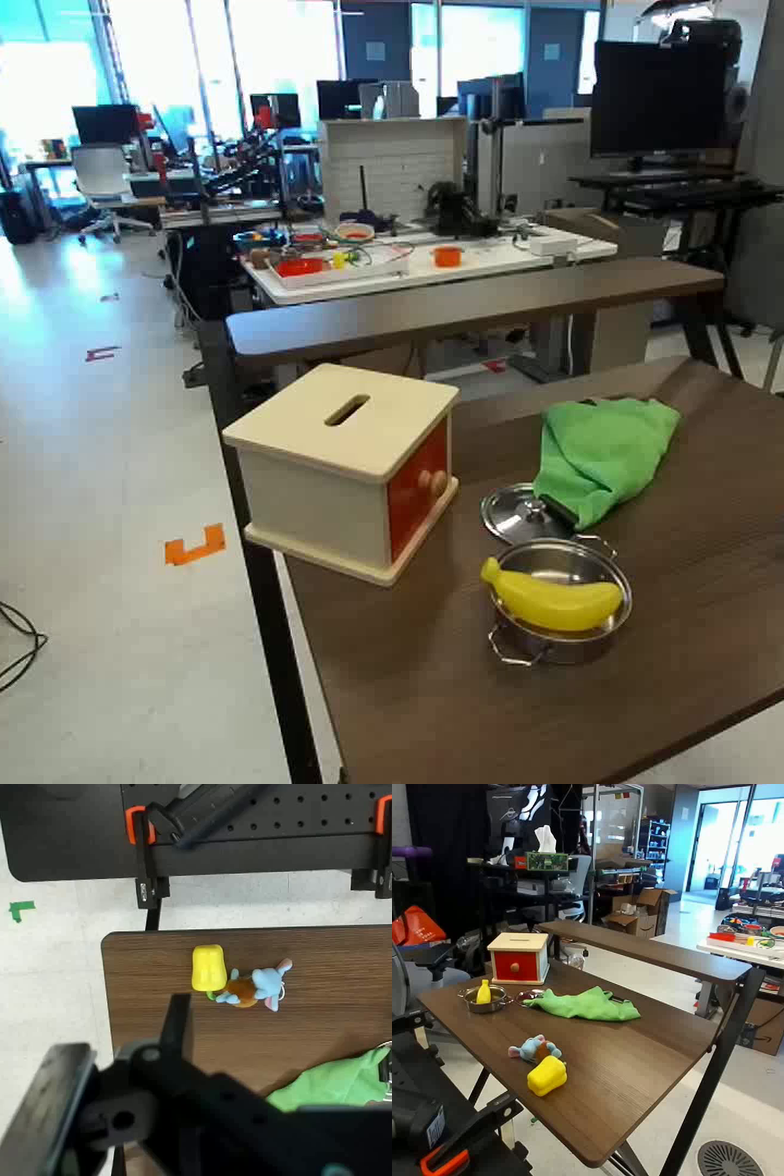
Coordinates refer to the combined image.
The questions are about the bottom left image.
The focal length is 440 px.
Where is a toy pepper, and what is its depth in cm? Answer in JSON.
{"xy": [208, 967], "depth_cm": 51.0}
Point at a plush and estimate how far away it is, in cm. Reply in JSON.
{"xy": [267, 982], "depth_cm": 54.0}
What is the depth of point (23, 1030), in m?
1.366
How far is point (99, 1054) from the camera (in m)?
1.391
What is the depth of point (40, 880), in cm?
53.0
